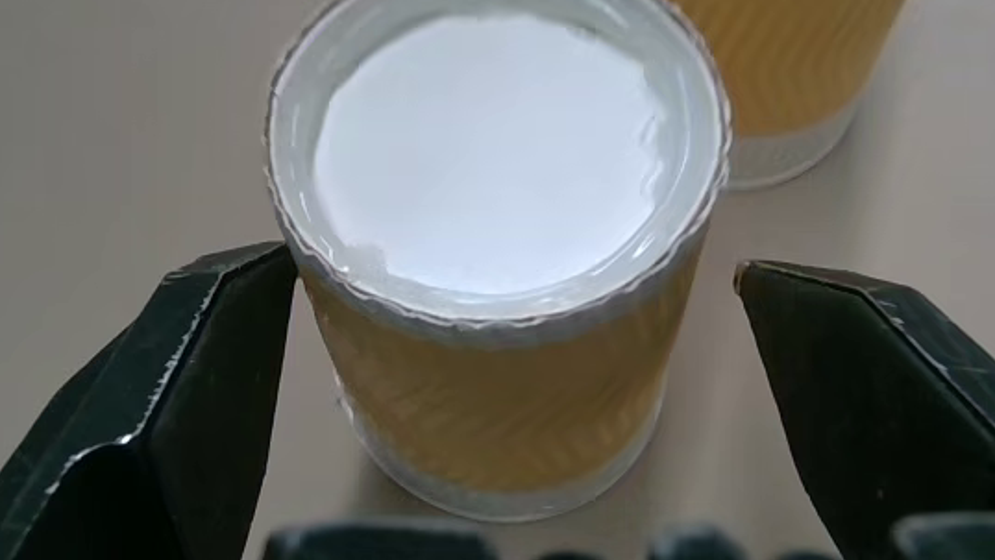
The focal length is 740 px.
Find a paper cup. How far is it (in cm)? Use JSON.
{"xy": [500, 322], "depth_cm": 8.4}
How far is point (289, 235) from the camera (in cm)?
9.2
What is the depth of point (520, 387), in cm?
9.6
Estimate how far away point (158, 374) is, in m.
0.063
